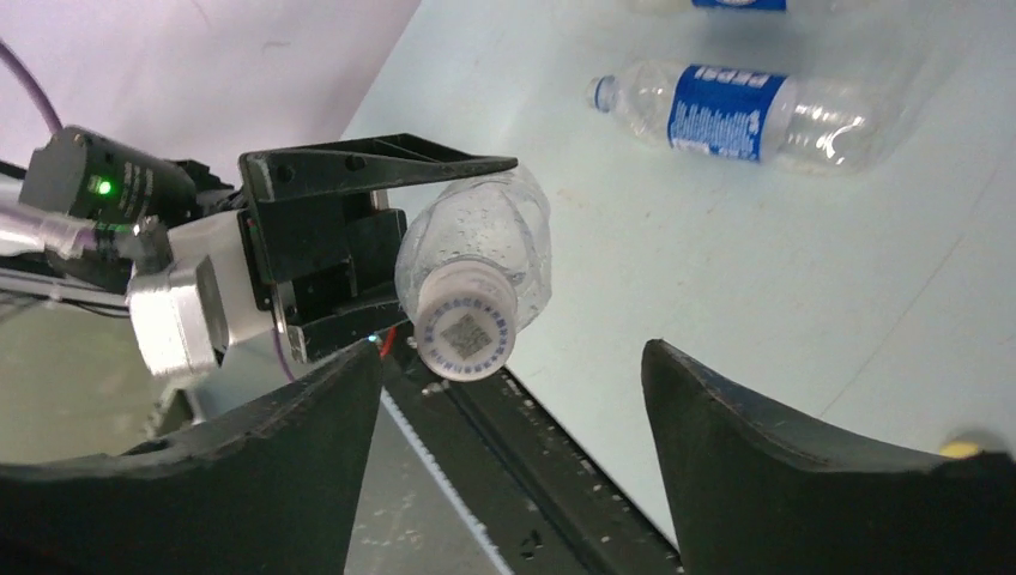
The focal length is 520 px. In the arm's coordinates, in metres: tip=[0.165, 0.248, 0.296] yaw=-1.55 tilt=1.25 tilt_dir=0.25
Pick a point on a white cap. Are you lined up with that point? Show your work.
White cap: pixel (464, 334)
Spot straight below the gripper: (509, 350)
Error right in the picture ≈ -0.009 m
Error up in the picture ≈ 0.004 m
Picture right, in the arm's axes = (cos(yaw), sin(yaw)) = (cos(-1.55), sin(-1.55)) = (0.021, -1.000)
Picture up, in the arm's axes = (-sin(yaw), cos(yaw)) = (1.000, 0.021)
Move = error right × picture right + error up × picture up = -0.009 × (0.021, -1.000) + 0.004 × (1.000, 0.021) = (0.004, 0.009) m
Goal = tip + move = (0.165, 0.248) + (0.004, 0.009) = (0.169, 0.257) m
Distance to move = √(0.004² + 0.009²) = 0.010 m
Lined up (within 0.02 m)? 0.010 < 0.02, so yes
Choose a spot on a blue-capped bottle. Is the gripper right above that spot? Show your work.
Blue-capped bottle: pixel (802, 125)
Spot straight below the gripper: (509, 350)
Error right in the picture ≈ 0.075 m
Error up in the picture ≈ 0.179 m
Picture right, in the arm's axes = (cos(yaw), sin(yaw)) = (cos(-1.55), sin(-1.55)) = (0.021, -1.000)
Picture up, in the arm's axes = (-sin(yaw), cos(yaw)) = (1.000, 0.021)
Move = error right × picture right + error up × picture up = 0.075 × (0.021, -1.000) + 0.179 × (1.000, 0.021) = (0.181, -0.071) m
Goal = tip + move = (0.165, 0.248) + (0.181, -0.071) = (0.346, 0.177) m
Distance to move = √(0.181² + (-0.071)²) = 0.194 m
Lined up (within 0.02 m)? 0.194 ≥ 0.02, so no
